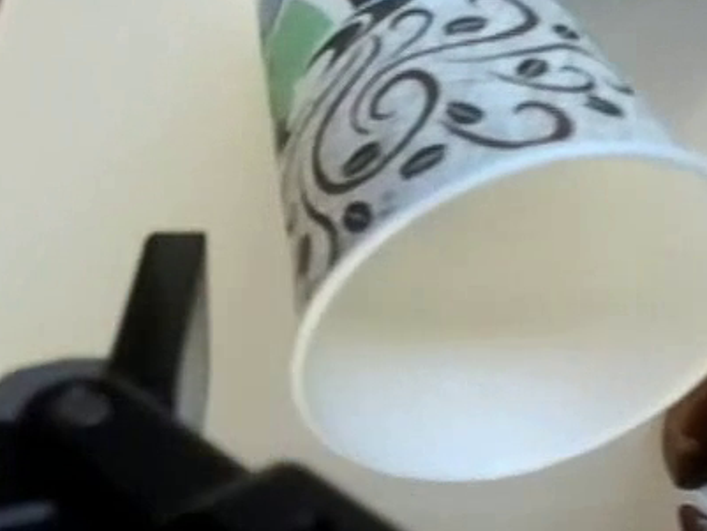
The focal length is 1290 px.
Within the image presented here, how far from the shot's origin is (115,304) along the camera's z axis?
1.204 feet

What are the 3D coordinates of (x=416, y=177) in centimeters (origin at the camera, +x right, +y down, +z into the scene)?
(1.0, -1.4, 20.8)

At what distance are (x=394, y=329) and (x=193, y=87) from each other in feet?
0.306

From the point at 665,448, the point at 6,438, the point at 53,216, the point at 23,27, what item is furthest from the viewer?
the point at 665,448

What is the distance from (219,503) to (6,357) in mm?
291

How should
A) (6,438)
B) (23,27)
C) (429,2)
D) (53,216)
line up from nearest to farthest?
(6,438)
(429,2)
(23,27)
(53,216)

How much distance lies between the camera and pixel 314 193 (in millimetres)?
228

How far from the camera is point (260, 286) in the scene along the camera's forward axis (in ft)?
1.234

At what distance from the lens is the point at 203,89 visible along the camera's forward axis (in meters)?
0.317

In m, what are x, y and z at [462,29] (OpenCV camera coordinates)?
(0.020, -0.043, 0.231)

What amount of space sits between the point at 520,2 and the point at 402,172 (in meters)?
0.053

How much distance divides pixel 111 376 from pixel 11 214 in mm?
223

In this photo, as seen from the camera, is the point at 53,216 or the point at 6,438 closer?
the point at 6,438

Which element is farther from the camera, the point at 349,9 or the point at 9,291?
the point at 9,291

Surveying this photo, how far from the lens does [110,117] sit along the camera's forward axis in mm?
316

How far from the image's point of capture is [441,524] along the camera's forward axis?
1.632 feet

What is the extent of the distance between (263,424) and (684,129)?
0.162 meters

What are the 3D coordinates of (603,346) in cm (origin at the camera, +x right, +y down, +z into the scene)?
(4.9, 1.6, 26.0)

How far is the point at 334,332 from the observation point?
0.787 feet

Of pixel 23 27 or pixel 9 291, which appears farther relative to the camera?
pixel 9 291

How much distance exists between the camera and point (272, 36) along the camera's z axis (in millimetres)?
271

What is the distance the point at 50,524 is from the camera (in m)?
0.113

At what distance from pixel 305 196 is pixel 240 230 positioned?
0.421 ft
